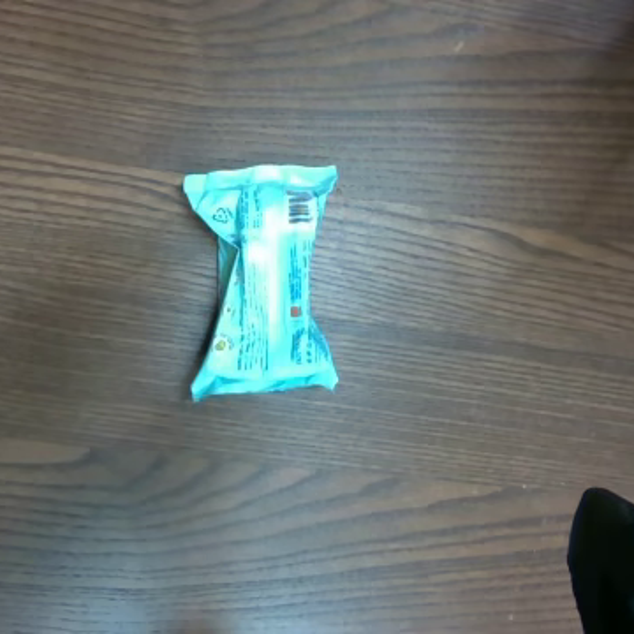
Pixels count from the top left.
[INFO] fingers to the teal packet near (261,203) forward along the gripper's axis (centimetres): 22.8
